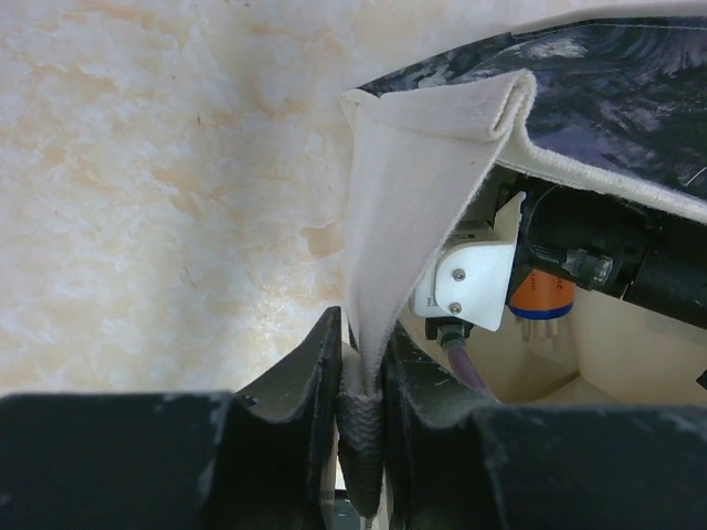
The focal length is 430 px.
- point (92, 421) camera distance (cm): 3.3
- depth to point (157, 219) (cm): 34.0
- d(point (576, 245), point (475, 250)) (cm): 7.1
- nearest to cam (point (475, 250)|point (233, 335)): point (475, 250)
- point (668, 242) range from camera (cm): 20.1
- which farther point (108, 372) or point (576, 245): point (108, 372)
